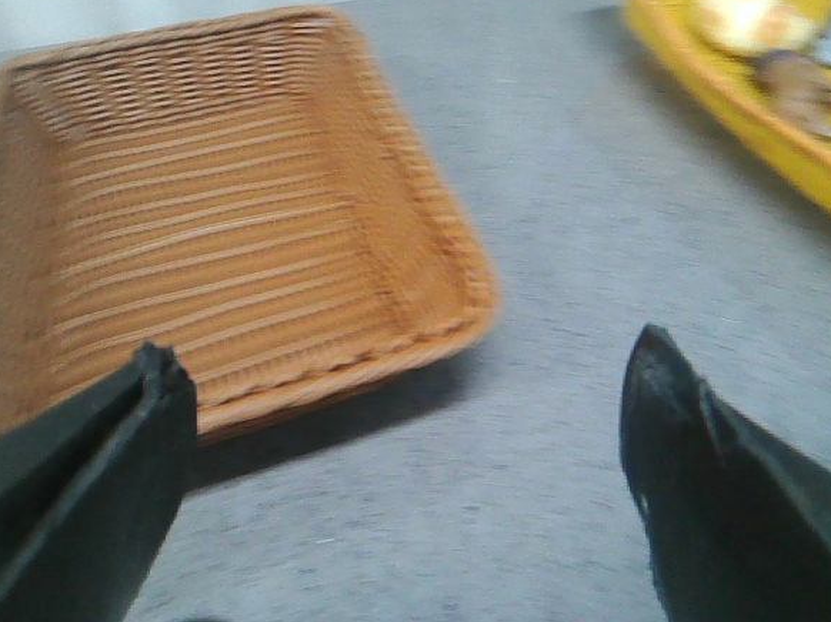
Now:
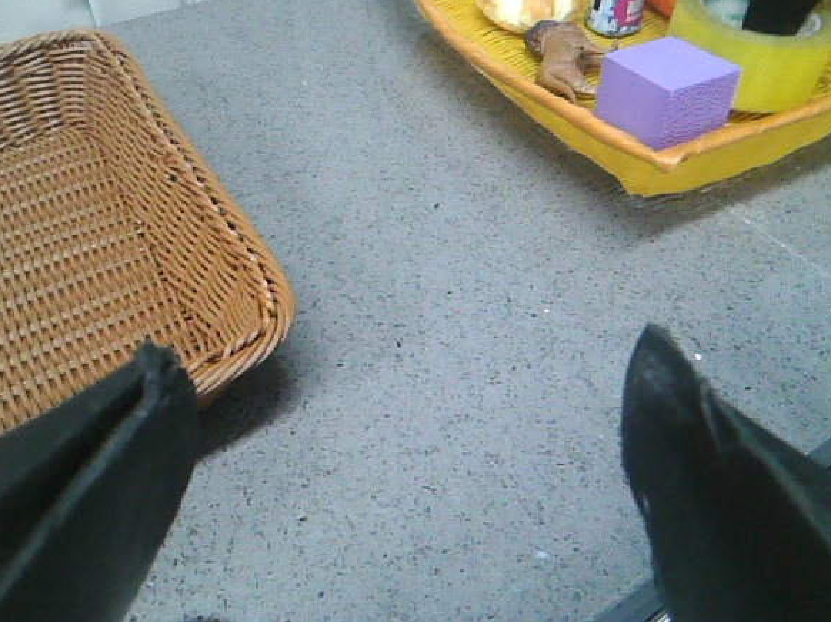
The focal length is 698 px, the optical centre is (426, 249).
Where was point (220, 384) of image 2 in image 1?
[421, 362]
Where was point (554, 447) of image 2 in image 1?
hidden
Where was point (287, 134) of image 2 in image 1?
[485, 129]
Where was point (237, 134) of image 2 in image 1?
[438, 123]
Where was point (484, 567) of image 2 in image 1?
hidden
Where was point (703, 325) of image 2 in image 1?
out of view
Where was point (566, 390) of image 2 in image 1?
hidden
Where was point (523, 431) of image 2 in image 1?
hidden
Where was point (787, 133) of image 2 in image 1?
out of view
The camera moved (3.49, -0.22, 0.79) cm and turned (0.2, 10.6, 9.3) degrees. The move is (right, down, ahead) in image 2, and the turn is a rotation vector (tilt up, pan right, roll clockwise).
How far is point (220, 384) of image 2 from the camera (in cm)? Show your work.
In image 1: (421, 362)
Lens distortion: small
Corrected for the turn = (421, 362) rotated by (-0.2, -10.6, -9.3) degrees = (310, 376)
Shift in x = 310 - 220 = 90 px
Pixels from centre = 310 - 426 = -116 px
Depth = (focal length × move right - pixels from centre × move ahead) / shift = (698 × 3.49 - (-116) × 0.79) / 90 = (2436.02 - (-91.64)) / 90 = 2527.66 / 90 = 28.1 cm
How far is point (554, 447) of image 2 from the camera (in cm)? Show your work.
In image 1: hidden, so can't triangulate
Estimated depth ≈ 32.7 cm
